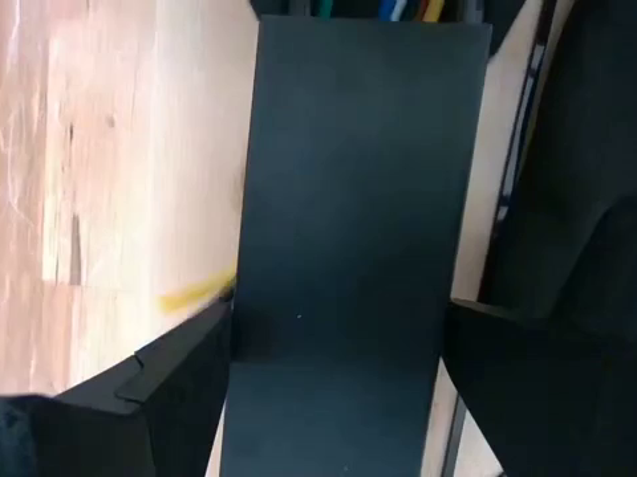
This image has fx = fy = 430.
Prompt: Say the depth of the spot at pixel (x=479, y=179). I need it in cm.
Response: 14.0 centimeters

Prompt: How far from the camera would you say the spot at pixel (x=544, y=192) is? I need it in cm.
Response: 12.7 centimeters

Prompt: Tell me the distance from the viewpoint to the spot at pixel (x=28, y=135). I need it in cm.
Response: 15.9 centimeters

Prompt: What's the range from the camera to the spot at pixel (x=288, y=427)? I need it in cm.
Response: 10.2 centimeters

